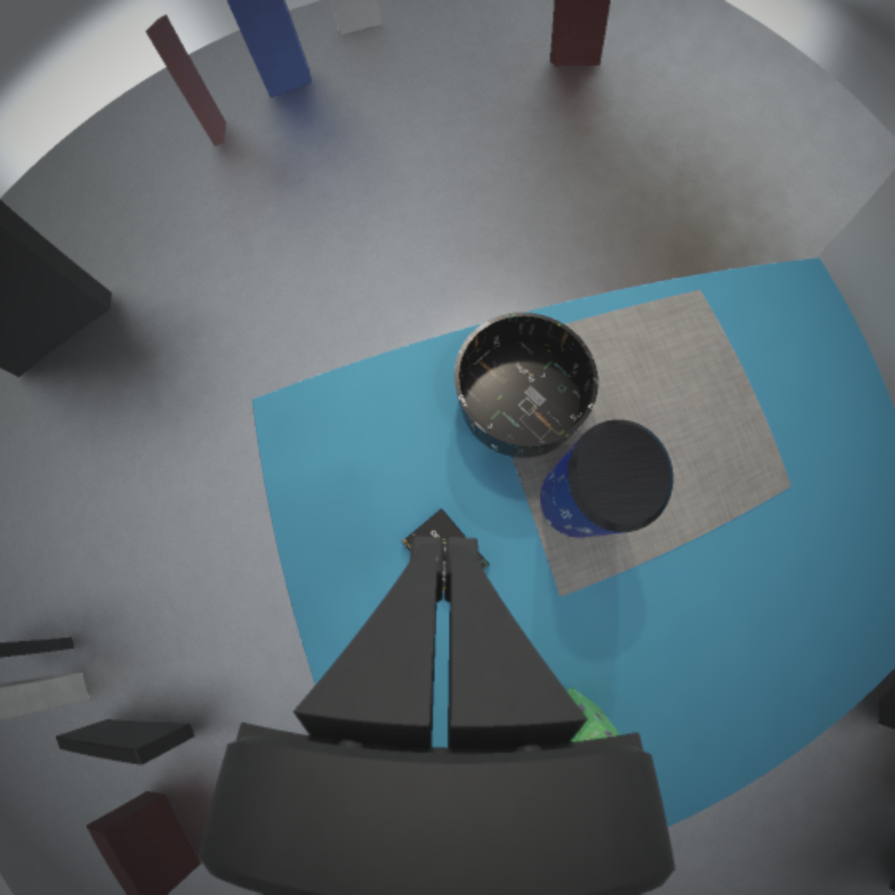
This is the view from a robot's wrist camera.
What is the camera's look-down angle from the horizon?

76 degrees

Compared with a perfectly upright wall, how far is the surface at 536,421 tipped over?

90 degrees

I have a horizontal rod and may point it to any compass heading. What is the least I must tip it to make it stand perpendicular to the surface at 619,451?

90 degrees

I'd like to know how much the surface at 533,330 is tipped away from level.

88 degrees

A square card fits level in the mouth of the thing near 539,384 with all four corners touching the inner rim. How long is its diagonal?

106 millimeters

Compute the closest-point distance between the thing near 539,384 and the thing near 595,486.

11 millimeters

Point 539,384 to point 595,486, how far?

159 millimeters

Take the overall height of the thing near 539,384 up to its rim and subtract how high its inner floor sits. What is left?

44 millimeters

